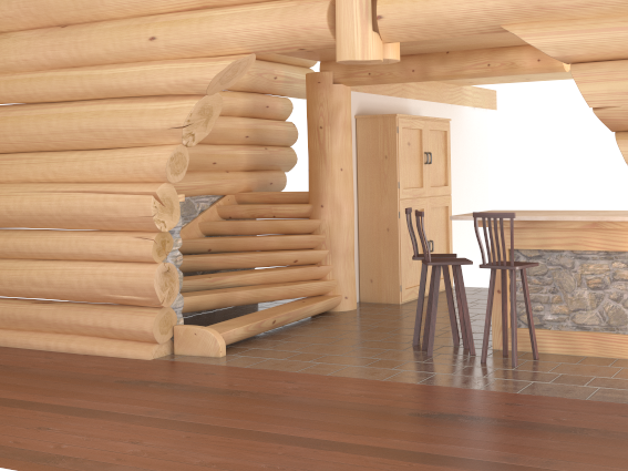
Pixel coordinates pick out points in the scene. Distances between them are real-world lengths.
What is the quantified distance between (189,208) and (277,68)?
2.56m

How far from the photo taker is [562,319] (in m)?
8.99

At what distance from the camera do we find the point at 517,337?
916 cm

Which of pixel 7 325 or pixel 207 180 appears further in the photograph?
pixel 207 180

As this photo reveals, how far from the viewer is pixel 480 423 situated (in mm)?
6632

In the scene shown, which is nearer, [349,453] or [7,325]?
[349,453]

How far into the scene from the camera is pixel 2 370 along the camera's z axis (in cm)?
880

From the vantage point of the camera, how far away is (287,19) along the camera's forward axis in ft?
26.9

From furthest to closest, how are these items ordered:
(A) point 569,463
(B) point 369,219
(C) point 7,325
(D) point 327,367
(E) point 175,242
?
(B) point 369,219, (C) point 7,325, (E) point 175,242, (D) point 327,367, (A) point 569,463

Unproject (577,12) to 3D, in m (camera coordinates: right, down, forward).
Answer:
(1.93, -1.63, 7.08)

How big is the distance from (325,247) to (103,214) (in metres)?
3.41

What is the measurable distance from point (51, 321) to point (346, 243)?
3.80 m

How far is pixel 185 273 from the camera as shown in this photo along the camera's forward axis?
38.4 feet

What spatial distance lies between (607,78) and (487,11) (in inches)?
41.8

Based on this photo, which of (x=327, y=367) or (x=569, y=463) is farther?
(x=327, y=367)

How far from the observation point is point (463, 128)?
15999 millimetres

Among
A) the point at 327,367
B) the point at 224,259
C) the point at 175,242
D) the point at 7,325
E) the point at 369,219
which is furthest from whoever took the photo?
the point at 369,219

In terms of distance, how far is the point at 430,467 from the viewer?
5.71 m

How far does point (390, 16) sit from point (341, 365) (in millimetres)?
3056

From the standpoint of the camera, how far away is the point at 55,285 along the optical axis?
9.67 m

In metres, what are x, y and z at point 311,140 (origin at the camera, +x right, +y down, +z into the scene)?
(-0.03, -1.17, 11.97)

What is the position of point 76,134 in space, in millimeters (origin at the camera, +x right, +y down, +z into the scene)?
(-2310, -983, 9551)

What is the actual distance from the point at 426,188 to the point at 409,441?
723 cm
